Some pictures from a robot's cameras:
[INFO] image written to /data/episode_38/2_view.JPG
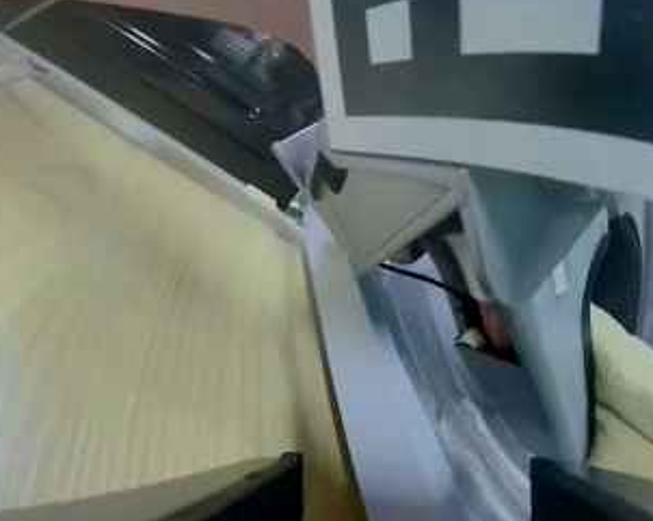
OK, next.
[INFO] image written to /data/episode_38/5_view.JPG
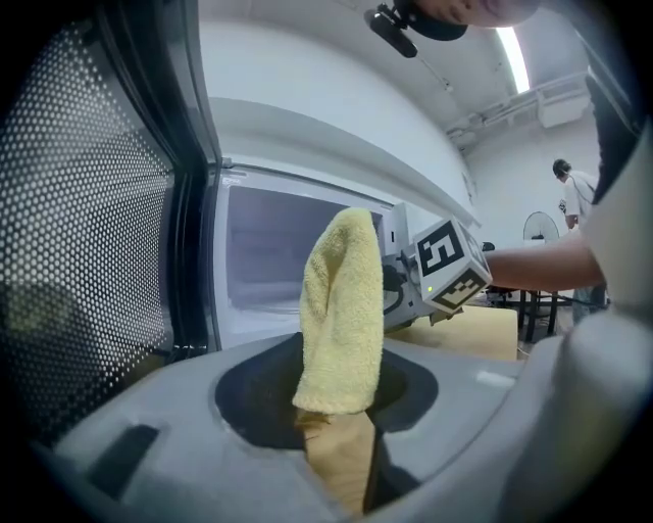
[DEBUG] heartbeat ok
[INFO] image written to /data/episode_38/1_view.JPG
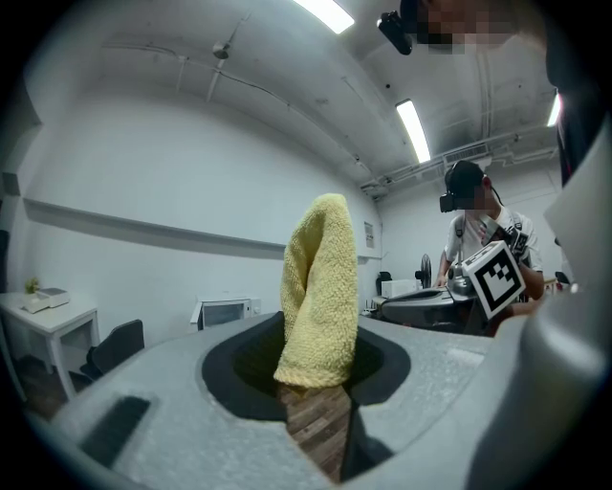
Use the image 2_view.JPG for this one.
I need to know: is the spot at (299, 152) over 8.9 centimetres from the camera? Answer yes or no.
yes
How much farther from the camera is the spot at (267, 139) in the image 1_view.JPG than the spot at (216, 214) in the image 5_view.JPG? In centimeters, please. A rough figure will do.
145 centimetres
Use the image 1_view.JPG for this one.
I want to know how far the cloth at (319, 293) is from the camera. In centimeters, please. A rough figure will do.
8 centimetres
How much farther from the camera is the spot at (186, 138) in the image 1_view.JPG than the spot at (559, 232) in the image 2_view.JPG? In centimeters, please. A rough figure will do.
89 centimetres
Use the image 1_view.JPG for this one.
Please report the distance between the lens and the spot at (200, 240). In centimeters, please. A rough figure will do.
112 centimetres
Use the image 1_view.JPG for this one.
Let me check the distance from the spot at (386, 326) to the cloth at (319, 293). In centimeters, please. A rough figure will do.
5 centimetres
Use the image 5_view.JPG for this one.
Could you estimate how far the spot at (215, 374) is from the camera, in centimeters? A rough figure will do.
5 centimetres
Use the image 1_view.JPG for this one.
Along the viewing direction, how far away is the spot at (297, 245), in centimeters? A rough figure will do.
10 centimetres
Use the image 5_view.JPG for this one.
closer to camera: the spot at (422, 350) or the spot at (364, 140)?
the spot at (422, 350)
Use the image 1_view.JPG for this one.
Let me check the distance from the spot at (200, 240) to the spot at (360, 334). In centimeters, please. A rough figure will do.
144 centimetres
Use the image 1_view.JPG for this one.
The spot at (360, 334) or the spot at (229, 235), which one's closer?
the spot at (360, 334)
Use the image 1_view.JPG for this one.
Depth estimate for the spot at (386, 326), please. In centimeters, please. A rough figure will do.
7 centimetres
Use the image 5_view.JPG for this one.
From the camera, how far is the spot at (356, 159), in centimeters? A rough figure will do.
81 centimetres
